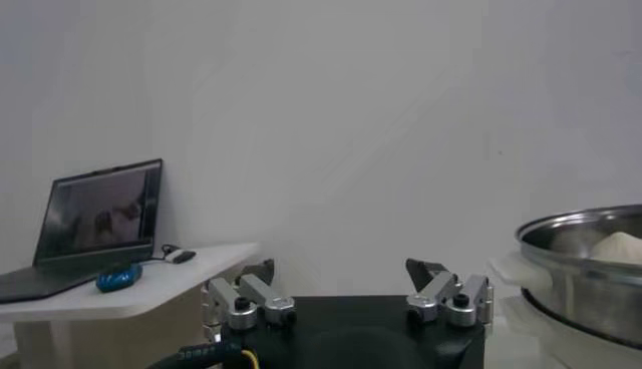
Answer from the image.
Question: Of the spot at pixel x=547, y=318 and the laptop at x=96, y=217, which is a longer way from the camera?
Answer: laptop at x=96, y=217

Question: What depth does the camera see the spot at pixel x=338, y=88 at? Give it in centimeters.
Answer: 70.5

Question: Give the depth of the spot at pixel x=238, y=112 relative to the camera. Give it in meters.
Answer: 0.763

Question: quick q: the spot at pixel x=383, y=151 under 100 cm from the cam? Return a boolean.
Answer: true

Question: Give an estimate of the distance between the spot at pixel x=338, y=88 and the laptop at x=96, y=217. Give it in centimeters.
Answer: 66.5

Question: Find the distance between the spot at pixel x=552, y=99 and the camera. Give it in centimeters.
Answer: 61.0

